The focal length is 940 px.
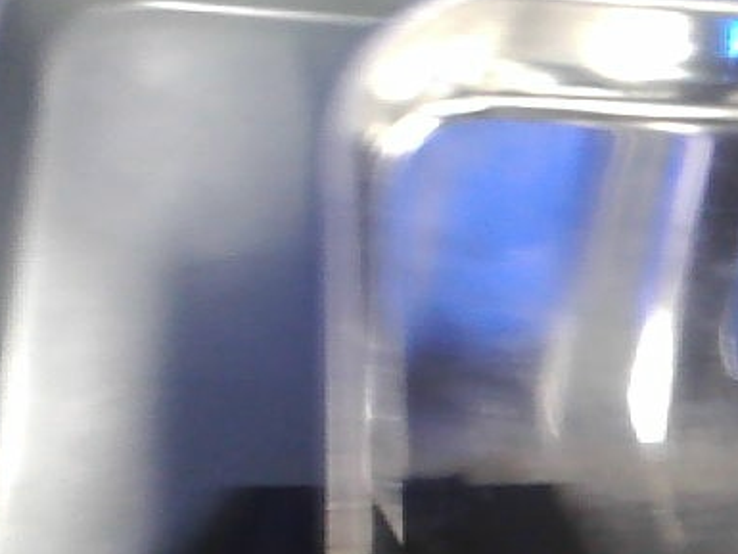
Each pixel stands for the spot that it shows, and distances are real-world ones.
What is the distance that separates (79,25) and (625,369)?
140mm

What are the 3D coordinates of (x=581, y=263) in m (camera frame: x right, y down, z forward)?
(0.042, -0.003, 0.189)

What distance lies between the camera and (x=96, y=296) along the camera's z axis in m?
0.193

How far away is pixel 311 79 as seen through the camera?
0.220 meters

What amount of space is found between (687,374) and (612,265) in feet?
0.086

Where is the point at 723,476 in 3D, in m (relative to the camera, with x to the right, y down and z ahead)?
(0.069, 0.039, 0.186)

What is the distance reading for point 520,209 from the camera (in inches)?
7.41

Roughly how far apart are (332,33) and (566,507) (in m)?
0.155

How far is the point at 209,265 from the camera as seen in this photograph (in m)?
0.201

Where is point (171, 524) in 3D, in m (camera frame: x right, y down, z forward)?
(-0.037, 0.046, 0.180)

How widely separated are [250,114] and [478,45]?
2.34 inches

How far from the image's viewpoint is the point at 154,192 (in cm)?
20.5

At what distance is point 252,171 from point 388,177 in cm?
3.7

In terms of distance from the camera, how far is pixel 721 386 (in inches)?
7.50

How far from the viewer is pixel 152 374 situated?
189 millimetres

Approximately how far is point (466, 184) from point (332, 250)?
30 mm

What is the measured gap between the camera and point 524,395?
182mm

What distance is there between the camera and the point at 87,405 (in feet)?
0.605
